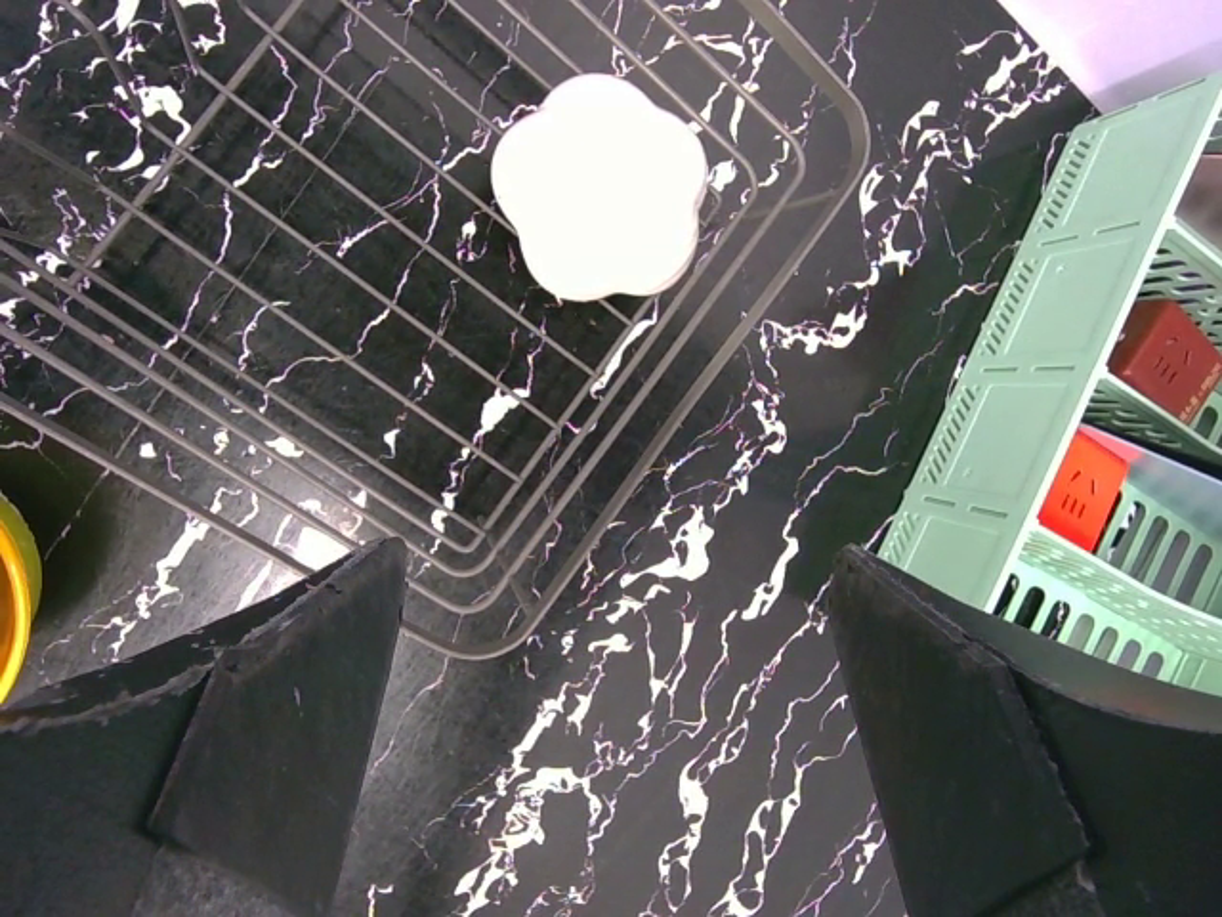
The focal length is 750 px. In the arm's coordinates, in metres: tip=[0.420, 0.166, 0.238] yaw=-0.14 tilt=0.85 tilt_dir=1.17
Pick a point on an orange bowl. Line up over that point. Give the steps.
Orange bowl: pixel (20, 553)
Spot straight below the gripper: (487, 481)
Offset right in the image: about -0.170 m
Offset up in the image: about -0.015 m
Image right, in the arm's axes = (cos(yaw), sin(yaw)) = (cos(-0.14), sin(-0.14)) = (0.990, -0.140)
Image up, in the arm's axes = (-sin(yaw), cos(yaw)) = (0.140, 0.990)
Move = offset right * image right + offset up * image up = -0.170 * (0.990, -0.140) + (-0.015) * (0.140, 0.990) = (-0.170, 0.009) m
Target = tip + move = (0.420, 0.166) + (-0.170, 0.009) = (0.250, 0.175) m
Distance to move = sqrt((-0.170)^2 + 0.009^2) = 0.170 m
Already lined up (within 0.02 m)? 0.170 >= 0.02, so no
